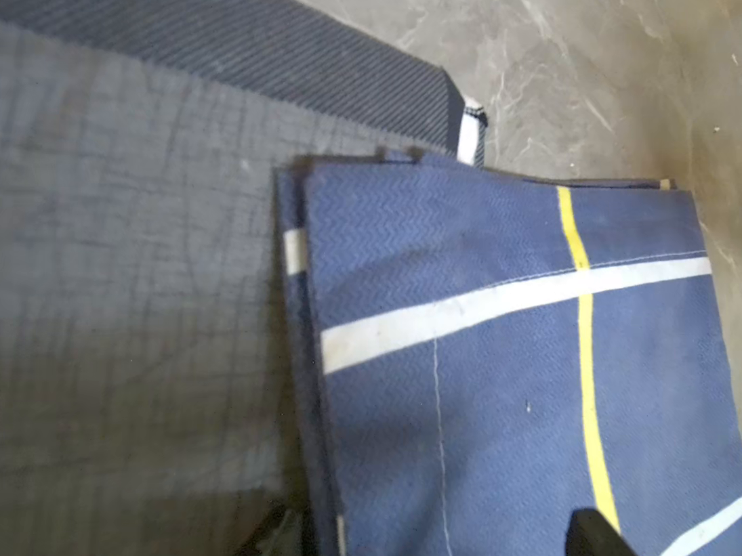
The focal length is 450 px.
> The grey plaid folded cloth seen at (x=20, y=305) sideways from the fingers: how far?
left 0.065 m
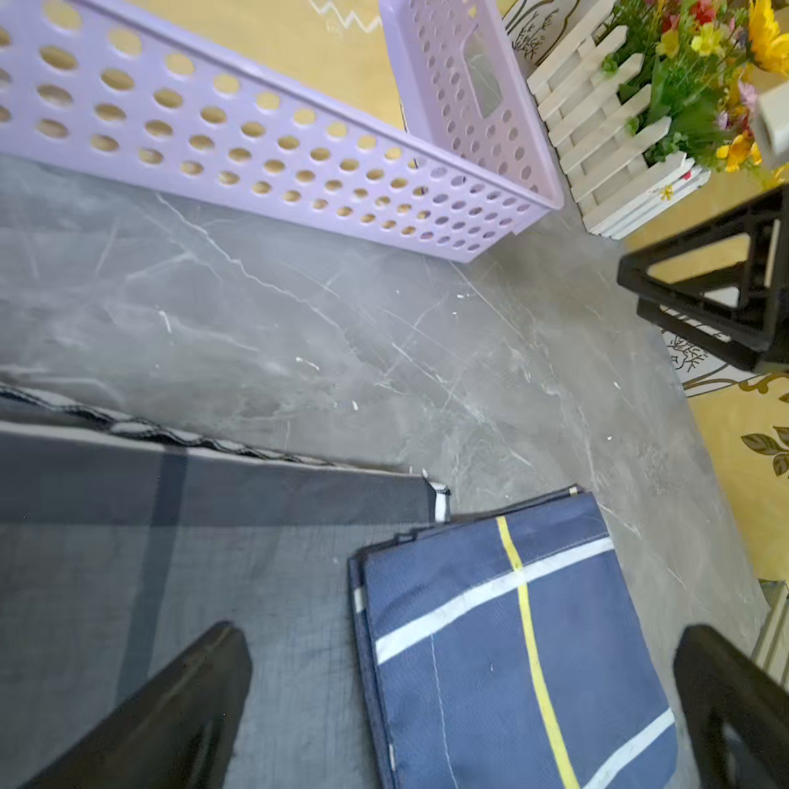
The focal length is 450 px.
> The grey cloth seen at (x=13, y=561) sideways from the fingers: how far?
left 0.120 m
